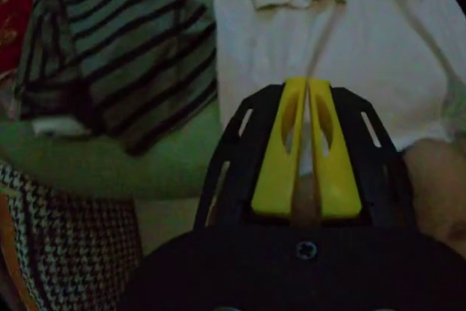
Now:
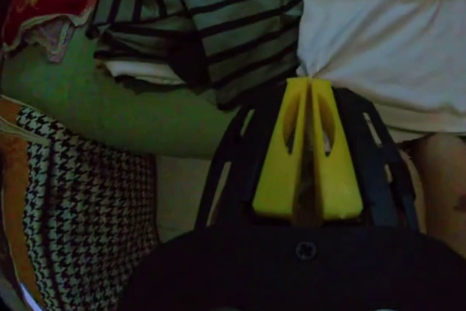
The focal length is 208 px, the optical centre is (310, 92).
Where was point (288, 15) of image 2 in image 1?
[189, 33]
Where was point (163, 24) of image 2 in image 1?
[61, 76]
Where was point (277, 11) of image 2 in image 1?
[172, 32]
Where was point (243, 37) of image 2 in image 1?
[134, 73]
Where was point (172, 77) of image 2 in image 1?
[82, 128]
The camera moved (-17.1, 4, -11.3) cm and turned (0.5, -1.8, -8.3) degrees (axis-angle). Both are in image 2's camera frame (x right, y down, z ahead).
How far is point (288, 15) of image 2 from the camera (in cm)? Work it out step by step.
In image 1: (189, 33)
Lens distortion: too large to triangulate
Depth ≈ 51.9 cm
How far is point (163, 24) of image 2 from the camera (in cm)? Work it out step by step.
In image 1: (61, 76)
Lens distortion: too large to triangulate
Depth ≈ 35.9 cm
